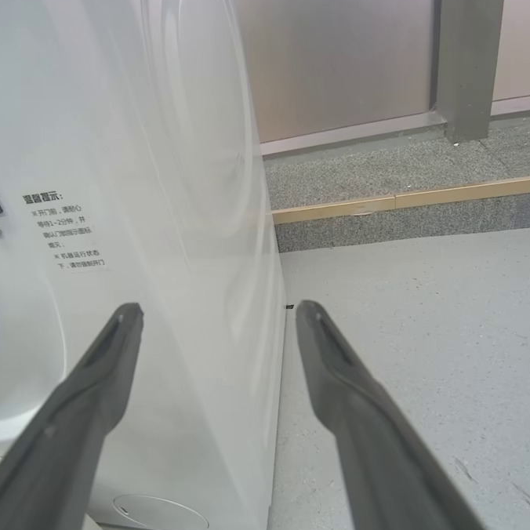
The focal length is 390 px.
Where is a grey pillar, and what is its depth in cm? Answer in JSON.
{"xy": [469, 47], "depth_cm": 87.3}
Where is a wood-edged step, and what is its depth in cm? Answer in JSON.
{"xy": [504, 184], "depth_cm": 79.4}
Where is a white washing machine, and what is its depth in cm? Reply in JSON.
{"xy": [175, 172], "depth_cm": 26.2}
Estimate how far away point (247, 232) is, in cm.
47.6
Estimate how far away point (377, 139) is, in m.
1.055
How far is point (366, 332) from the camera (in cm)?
70.2
